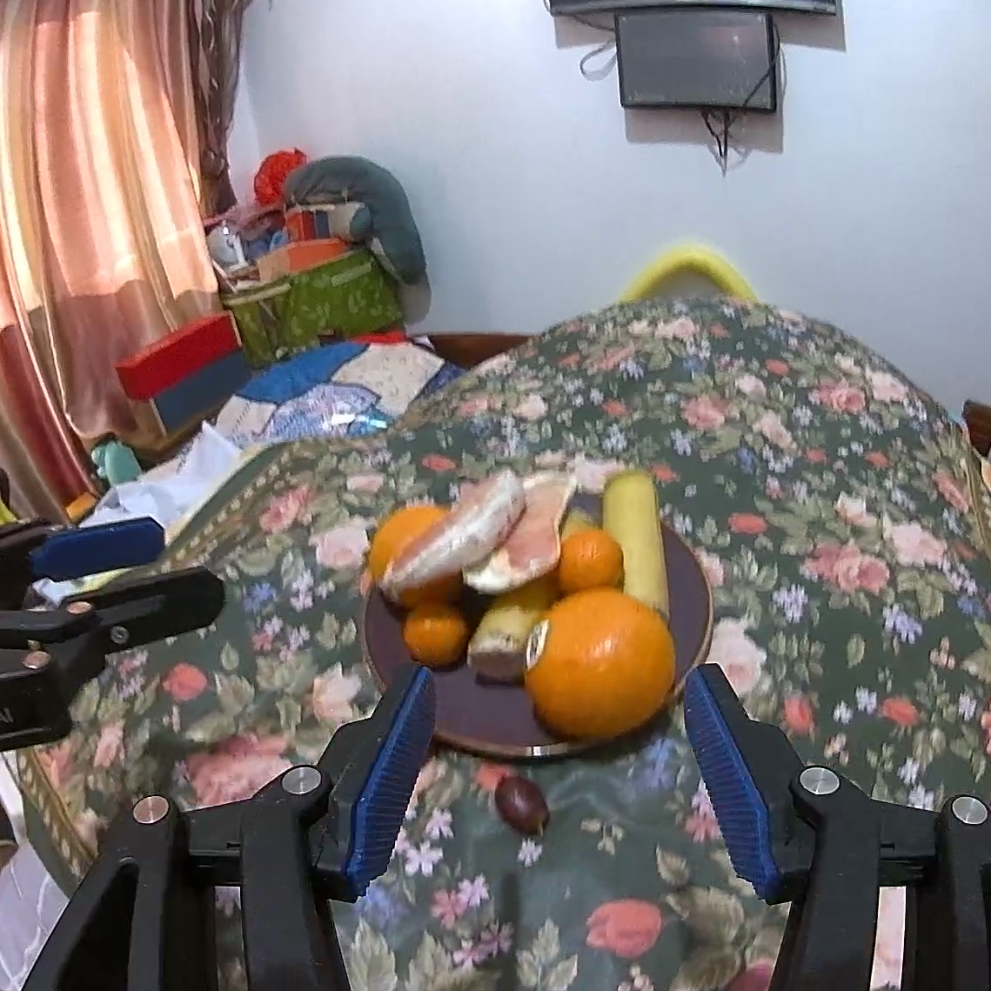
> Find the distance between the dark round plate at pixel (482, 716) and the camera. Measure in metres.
0.251 metres or so.
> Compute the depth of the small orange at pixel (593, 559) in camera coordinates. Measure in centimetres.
25.6 centimetres.
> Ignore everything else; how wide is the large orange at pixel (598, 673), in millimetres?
I'd put it at 61 millimetres.
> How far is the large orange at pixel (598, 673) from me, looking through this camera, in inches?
Roughly 8.2 inches from the viewpoint.
